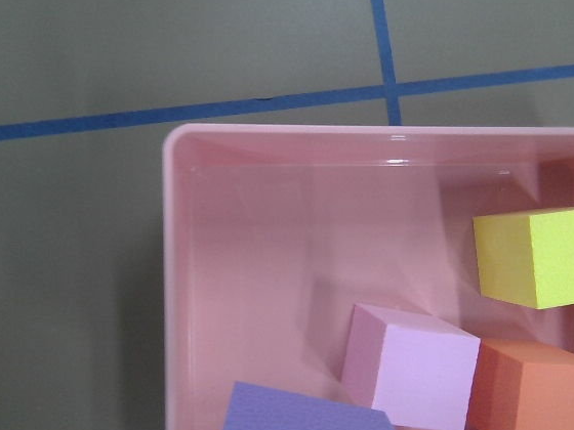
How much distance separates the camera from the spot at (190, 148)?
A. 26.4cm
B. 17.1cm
A
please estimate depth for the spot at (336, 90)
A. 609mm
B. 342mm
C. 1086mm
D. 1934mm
B
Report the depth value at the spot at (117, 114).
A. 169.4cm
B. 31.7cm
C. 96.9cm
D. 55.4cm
B
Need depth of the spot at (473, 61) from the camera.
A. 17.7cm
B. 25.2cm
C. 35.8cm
C
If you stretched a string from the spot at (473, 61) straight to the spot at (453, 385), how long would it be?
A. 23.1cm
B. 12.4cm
A
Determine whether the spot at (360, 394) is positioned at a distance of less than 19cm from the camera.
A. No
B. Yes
A
